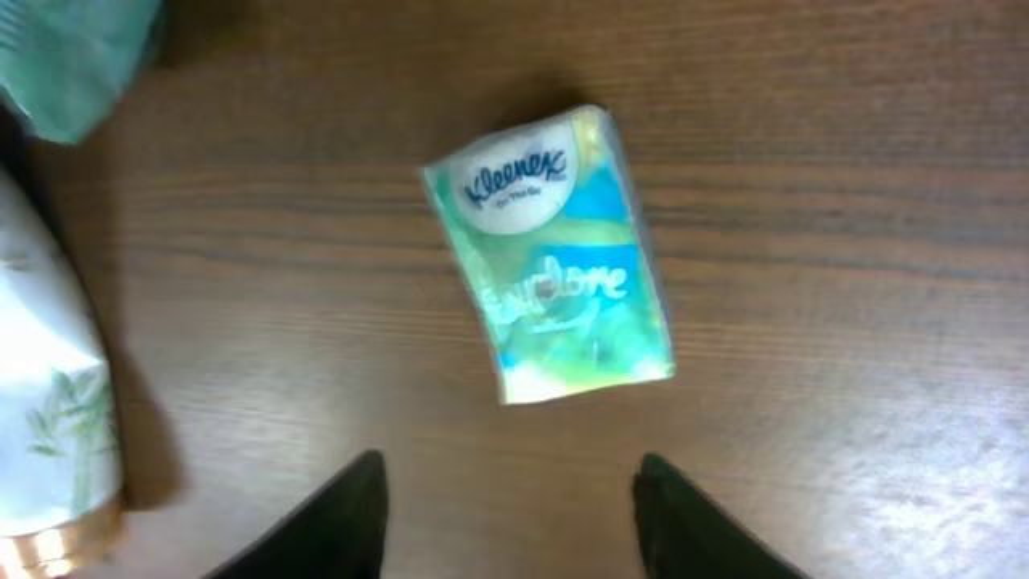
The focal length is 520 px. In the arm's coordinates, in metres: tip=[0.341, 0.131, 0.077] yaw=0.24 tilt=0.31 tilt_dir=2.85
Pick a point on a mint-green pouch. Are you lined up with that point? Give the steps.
Mint-green pouch: at (73, 41)
Going straight down, the gripper lands at: (563, 361)
Offset right in the picture ≈ -0.153 m
Offset up in the picture ≈ 0.088 m
Picture right, in the arm's axes = (cos(yaw), sin(yaw)) = (cos(0.24), sin(0.24)) = (0.971, 0.238)
Picture up, in the arm's axes = (-sin(yaw), cos(yaw)) = (-0.238, 0.971)
Move = offset right * picture right + offset up * picture up = -0.153 * (0.971, 0.238) + 0.088 * (-0.238, 0.971) = (-0.170, 0.049) m
Goal = tip + move = (0.341, 0.131) + (-0.170, 0.049) = (0.171, 0.180) m
Length of the move = sqrt((-0.170)^2 + 0.049^2) = 0.177 m
Lined up (within 0.02 m)? 0.177 >= 0.02, so no
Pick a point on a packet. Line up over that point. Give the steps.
Packet: at (531, 192)
Going straight down, the gripper lands at: (563, 361)
Offset right in the picture ≈ -0.010 m
Offset up in the picture ≈ 0.046 m
Picture right, in the arm's axes = (cos(yaw), sin(yaw)) = (cos(0.24), sin(0.24)) = (0.971, 0.238)
Picture up, in the arm's axes = (-sin(yaw), cos(yaw)) = (-0.238, 0.971)
Move = offset right * picture right + offset up * picture up = -0.010 * (0.971, 0.238) + 0.046 * (-0.238, 0.971) = (-0.021, 0.042) m
Goal = tip + move = (0.341, 0.131) + (-0.021, 0.042) = (0.320, 0.173) m
Length of the move = sqrt((-0.021)^2 + 0.042^2) = 0.047 m
Lined up before moving (within 0.02 m)? 0.047 >= 0.02, so no
